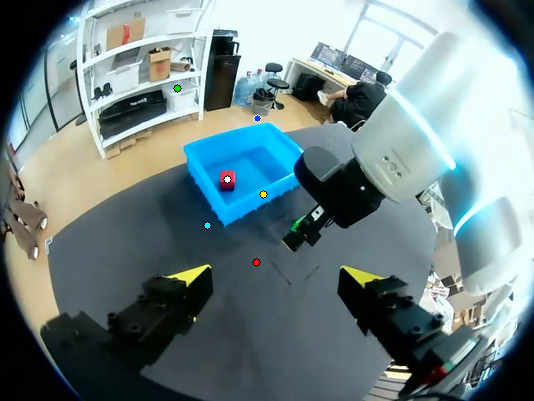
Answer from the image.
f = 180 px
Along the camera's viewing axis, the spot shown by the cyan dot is 30 centimeters out.
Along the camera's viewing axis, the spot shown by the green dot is 124 centimeters out.
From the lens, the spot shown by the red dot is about 29 centimeters away.
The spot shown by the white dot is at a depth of 32 centimeters.
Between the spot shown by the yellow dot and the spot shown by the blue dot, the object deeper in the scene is the spot shown by the blue dot.
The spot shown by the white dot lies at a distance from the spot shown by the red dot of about 16 centimeters.
